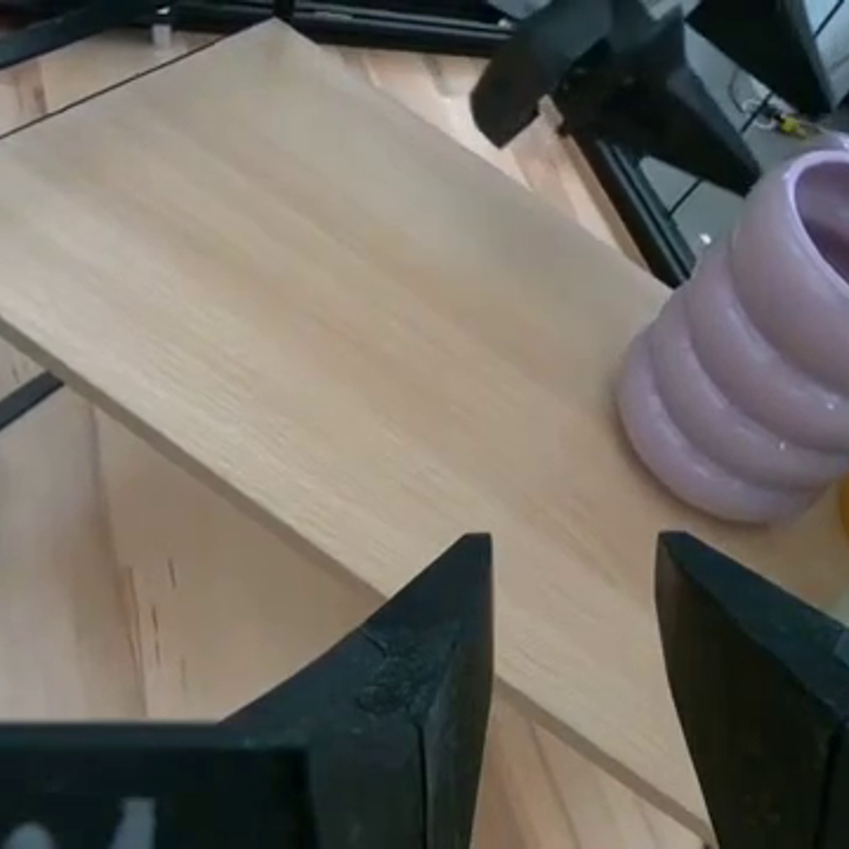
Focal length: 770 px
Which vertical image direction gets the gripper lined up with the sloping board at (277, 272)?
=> up
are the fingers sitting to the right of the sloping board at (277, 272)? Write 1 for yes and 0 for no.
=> 1
